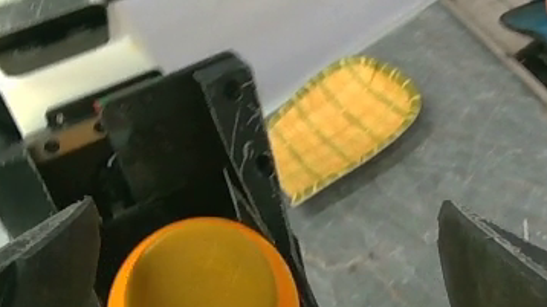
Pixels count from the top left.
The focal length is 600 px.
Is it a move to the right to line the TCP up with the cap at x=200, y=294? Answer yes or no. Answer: no
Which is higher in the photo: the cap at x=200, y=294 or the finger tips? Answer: the finger tips
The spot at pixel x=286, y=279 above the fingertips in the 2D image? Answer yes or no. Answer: no
